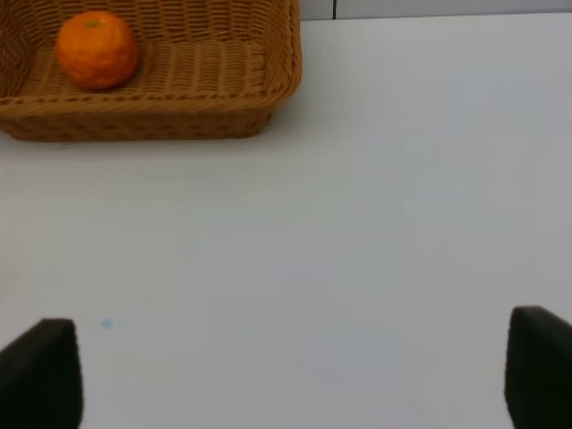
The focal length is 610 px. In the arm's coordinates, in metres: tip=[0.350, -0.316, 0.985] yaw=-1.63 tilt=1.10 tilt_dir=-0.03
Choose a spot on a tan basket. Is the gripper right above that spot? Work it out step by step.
Tan basket: pixel (200, 117)
Spot straight below the gripper: below the image
Error right in the image: about -0.075 m
Error up in the image: about 0.324 m
Image right, in the arm's axes = (cos(yaw), sin(yaw)) = (cos(-1.63), sin(-1.63)) = (-0.059, -0.998)
Image up, in the arm's axes = (-sin(yaw), cos(yaw)) = (0.998, -0.059)
Move = error right * image right + error up * image up = -0.075 * (-0.059, -0.998) + 0.324 * (0.998, -0.059) = (0.328, 0.056) m
Target = tip + move = (0.350, -0.316) + (0.328, 0.056) = (0.678, -0.260) m
Length of the move = sqrt(0.328^2 + 0.056^2) = 0.333 m
Lined up (within 0.02 m)? 0.333 >= 0.02, so no
